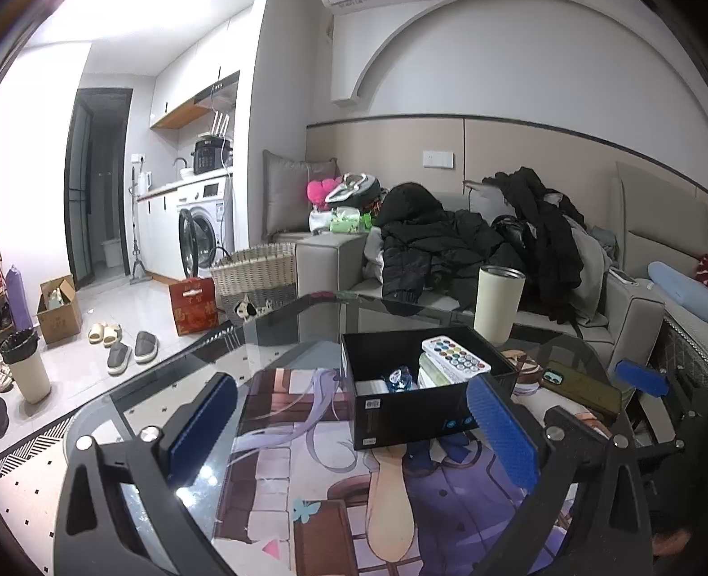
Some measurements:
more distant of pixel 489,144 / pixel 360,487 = Pixel 489,144.
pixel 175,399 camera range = 12 inches.
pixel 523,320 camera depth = 29 inches.
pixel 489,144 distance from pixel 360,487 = 62 inches.
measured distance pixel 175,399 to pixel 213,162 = 69 inches.
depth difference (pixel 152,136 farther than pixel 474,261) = 47 inches.
